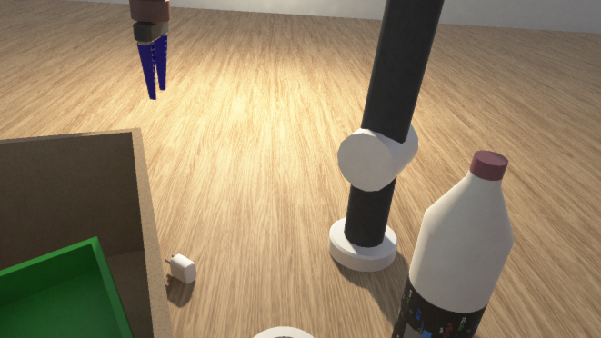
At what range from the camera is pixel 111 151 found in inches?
22.80

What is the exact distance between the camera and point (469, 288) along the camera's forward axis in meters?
0.385

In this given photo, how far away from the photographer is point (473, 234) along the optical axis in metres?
0.365

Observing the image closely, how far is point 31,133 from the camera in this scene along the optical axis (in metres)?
1.044

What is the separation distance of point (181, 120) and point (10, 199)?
646mm

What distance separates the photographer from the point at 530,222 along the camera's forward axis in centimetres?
82.5

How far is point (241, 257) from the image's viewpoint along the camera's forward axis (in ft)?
2.231

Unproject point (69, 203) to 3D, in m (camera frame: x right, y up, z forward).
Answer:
(-0.339, -0.050, 0.592)

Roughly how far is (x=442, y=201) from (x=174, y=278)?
1.432 feet

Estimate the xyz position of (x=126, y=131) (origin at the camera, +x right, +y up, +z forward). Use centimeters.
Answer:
(-24.8, 5.4, 57.7)

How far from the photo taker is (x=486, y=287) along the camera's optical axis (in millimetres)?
389

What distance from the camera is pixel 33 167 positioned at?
55.0 centimetres

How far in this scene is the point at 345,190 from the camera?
0.891 m

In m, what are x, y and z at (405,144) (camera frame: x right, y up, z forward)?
(0.157, 0.037, 0.592)
